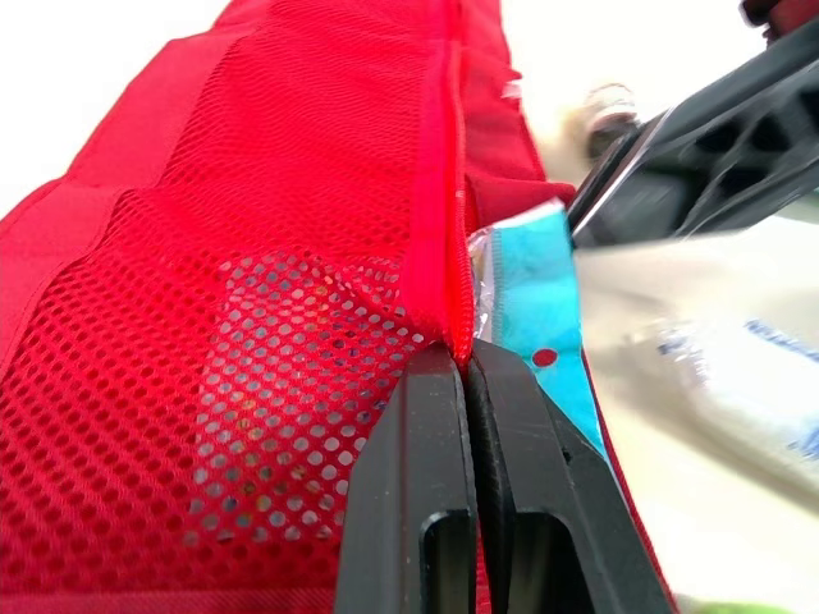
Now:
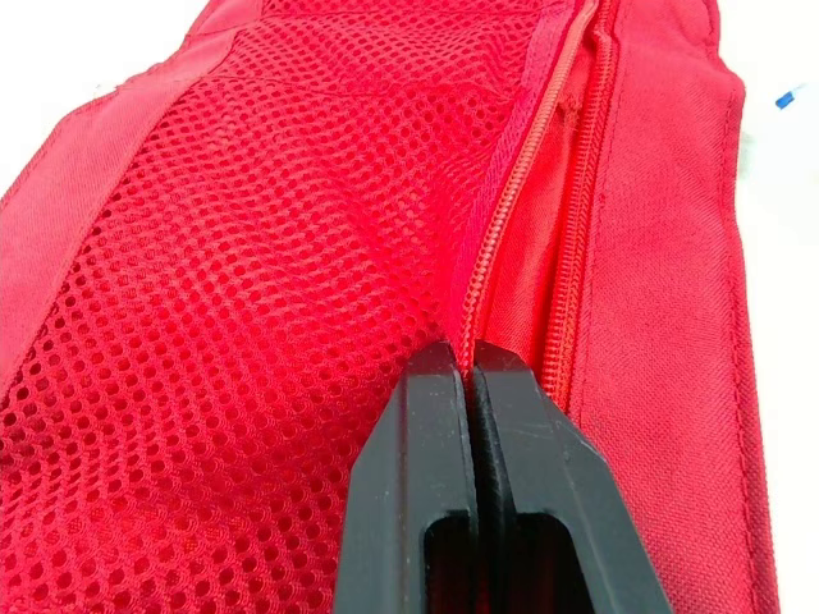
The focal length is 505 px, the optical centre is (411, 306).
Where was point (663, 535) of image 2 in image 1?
out of view
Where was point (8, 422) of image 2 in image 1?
out of view
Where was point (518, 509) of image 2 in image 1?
on the gripper
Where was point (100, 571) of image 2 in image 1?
out of view
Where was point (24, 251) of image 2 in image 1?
out of view
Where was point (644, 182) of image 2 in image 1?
hidden
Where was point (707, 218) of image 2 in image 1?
hidden
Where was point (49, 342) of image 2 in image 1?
out of view
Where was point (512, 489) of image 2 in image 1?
on the gripper
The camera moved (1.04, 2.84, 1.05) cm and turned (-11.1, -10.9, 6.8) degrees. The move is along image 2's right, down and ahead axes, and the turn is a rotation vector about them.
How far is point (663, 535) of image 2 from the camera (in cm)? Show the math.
Match in image 1: out of view, so can't triangulate
Depth by eye ≈ 8.1 cm
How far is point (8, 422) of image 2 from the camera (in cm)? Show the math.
Match in image 1: out of view, so can't triangulate
Depth by eye ≈ 10.0 cm
